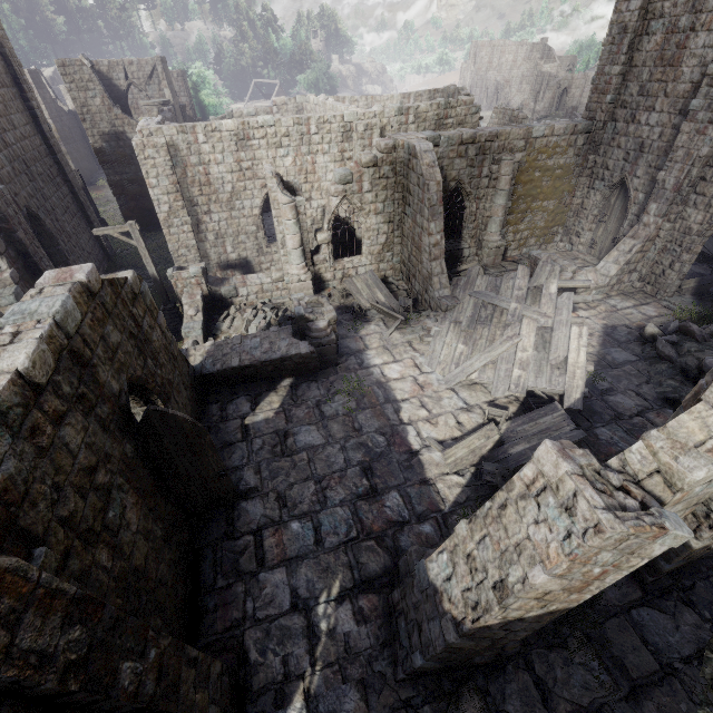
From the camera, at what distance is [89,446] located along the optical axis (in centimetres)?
509

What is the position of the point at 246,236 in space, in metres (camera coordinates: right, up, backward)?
(-5.70, 6.22, -18.52)

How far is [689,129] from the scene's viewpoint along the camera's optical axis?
13055mm

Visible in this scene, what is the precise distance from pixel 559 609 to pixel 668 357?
1064 centimetres

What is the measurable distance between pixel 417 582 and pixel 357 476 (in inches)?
127

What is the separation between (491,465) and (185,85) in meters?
47.8

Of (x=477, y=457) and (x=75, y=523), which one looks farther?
(x=477, y=457)

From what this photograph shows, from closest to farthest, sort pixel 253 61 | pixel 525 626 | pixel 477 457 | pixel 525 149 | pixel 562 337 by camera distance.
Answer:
pixel 525 626 < pixel 477 457 < pixel 562 337 < pixel 525 149 < pixel 253 61

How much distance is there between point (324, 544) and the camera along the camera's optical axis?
26.8 ft

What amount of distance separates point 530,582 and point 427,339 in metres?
9.73

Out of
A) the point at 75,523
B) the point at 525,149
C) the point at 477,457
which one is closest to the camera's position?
the point at 75,523

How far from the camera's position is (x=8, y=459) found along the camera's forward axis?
12.0 ft

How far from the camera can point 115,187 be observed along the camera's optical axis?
1051 inches

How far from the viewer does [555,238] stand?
19812 mm

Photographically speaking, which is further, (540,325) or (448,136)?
(448,136)

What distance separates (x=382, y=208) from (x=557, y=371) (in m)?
10.00

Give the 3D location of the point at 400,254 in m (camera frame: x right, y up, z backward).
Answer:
(2.14, 4.95, -17.33)

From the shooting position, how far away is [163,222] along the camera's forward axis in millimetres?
16703

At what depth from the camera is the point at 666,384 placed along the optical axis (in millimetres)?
11398

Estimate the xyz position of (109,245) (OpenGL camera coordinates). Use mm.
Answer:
(-15985, 7181, -23094)

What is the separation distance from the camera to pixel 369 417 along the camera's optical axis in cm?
1104

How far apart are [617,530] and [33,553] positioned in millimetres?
6111

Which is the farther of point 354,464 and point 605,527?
point 354,464
